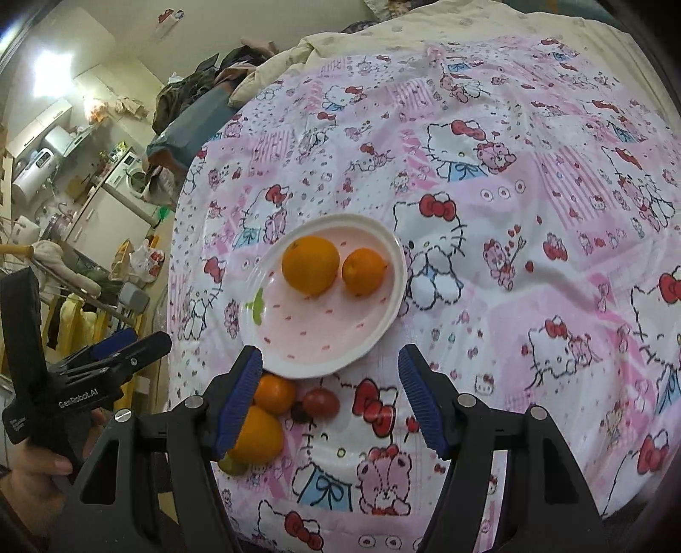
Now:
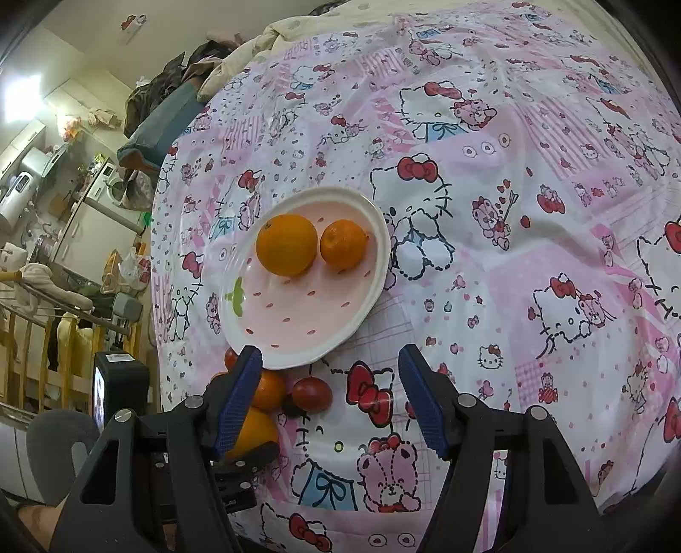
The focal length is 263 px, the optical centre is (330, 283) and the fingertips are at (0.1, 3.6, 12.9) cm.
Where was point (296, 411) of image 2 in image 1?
[303, 418]
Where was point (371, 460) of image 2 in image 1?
[370, 467]
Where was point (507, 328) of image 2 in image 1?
[501, 361]
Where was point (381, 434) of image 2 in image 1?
[381, 444]
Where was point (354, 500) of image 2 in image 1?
[350, 501]
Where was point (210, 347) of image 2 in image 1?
[225, 350]
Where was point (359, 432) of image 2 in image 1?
[361, 441]
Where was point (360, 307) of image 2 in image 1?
[374, 331]
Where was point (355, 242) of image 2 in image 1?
[375, 271]
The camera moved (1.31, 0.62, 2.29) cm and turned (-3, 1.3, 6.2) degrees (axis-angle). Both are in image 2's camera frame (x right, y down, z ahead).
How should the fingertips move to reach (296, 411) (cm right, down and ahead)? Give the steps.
Match in image 1: (303, 418)
Lens distortion: too large to triangulate
Depth ≈ 21.3 cm
Right of the camera ≈ -3.0 cm
Down from the camera ≈ 11.4 cm
From the fingertips = (right, down, depth) − fingertips = (-3.0, 11.4, 21.3) − (0.1, 3.6, 12.9) = (-3.1, 7.8, 8.4) cm
If I closed now, would that point be between the fingertips? no
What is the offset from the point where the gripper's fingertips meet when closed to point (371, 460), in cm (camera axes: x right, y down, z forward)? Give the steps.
Match in image 1: (370, 467)
Lens distortion: too large to triangulate
Depth ≈ 15.3 cm
Right of the camera ≈ 2.9 cm
Down from the camera ≈ 12.5 cm
From the fingertips = (right, down, depth) − fingertips = (2.9, 12.5, 15.3) − (0.1, 3.6, 12.9) = (2.8, 8.9, 2.4) cm
If I closed now, would that point be between the fingertips? no
